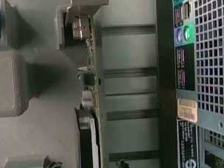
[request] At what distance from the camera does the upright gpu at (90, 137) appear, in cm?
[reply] 19.1 cm.
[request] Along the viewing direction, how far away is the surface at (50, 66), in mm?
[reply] 262 mm.
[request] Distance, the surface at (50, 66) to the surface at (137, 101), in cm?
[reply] 8.8 cm.
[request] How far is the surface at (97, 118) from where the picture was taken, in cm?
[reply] 19.3 cm.
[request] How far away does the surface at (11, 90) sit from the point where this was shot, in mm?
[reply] 121 mm.
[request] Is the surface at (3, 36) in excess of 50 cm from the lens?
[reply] No.
